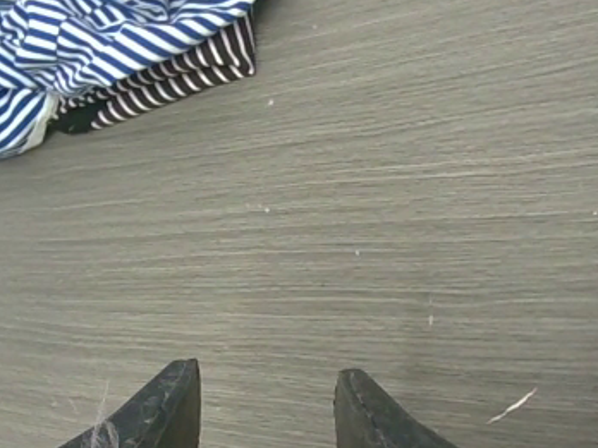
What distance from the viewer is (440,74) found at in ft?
1.227

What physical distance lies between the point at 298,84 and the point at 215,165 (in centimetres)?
7.0

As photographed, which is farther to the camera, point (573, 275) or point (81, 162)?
point (81, 162)

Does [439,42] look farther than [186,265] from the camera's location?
No

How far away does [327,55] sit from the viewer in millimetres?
416

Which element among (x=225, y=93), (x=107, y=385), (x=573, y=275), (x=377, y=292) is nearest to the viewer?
(x=573, y=275)

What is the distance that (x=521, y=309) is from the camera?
307 millimetres

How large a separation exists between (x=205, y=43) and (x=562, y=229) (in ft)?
0.795

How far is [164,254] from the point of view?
0.419 m

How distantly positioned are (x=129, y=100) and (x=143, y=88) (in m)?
0.015

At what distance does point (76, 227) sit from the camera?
1.530ft

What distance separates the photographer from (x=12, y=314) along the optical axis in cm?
46.5

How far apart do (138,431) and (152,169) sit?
36.7 cm

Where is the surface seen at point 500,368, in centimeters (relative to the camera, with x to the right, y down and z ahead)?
(9.1, 6.5, 30.1)

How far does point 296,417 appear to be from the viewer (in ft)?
1.106

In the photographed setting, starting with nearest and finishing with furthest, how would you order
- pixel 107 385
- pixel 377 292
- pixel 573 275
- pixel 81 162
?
pixel 573 275 < pixel 377 292 < pixel 107 385 < pixel 81 162

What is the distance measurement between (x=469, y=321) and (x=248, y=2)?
0.771 ft

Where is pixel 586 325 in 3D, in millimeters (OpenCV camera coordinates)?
(124, 44, 292)

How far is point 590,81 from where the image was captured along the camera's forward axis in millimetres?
333

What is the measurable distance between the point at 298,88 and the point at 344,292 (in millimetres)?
137

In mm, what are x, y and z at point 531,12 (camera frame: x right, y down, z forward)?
(119, -107, 362)

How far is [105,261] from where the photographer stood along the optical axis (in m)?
0.441

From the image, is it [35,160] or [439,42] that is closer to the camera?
[439,42]
